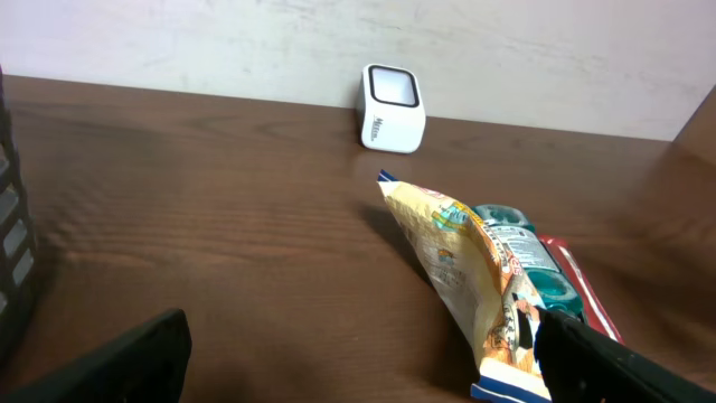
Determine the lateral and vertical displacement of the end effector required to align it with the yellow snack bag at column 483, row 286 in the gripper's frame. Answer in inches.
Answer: 3 inches right and 3 inches down
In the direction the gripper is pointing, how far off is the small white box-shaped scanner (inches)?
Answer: 17 inches
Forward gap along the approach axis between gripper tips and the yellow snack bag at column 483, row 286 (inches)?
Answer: 5 inches
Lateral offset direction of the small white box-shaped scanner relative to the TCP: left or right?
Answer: Right
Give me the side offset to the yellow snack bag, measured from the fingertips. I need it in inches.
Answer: 3 inches right
